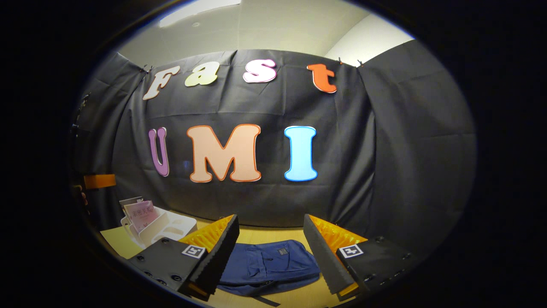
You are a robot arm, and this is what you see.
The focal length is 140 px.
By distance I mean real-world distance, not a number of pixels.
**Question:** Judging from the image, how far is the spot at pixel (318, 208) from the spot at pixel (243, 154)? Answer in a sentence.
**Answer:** The 3D distance between the spot at pixel (318, 208) and the spot at pixel (243, 154) comes to 52.9 centimetres.

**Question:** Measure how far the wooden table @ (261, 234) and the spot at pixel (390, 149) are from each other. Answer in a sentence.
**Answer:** Taking depth into account, the wooden table @ (261, 234) and the spot at pixel (390, 149) are 91.0 centimetres apart.

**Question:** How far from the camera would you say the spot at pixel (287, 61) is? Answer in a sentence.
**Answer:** From the lens, the spot at pixel (287, 61) is about 65.7 centimetres away.

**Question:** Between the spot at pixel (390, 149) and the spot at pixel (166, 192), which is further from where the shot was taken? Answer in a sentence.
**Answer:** Of the spot at pixel (166, 192) and the spot at pixel (390, 149), the more distant from the viewpoint is the spot at pixel (166, 192).

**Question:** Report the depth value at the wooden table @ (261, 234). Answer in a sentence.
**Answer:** From where the picture was taken, the wooden table @ (261, 234) is about 64.0 centimetres away.

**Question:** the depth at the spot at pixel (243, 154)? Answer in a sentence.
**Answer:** Seen from the camera, the spot at pixel (243, 154) lies at a depth of 66.7 centimetres.

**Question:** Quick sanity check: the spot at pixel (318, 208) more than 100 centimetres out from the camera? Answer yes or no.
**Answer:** no

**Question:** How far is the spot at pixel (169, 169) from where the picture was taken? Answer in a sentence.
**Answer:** The distance between the lens and the spot at pixel (169, 169) is 63.8 centimetres.

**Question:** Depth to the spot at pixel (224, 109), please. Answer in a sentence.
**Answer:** In camera coordinates, the spot at pixel (224, 109) has a depth of 64.1 centimetres.

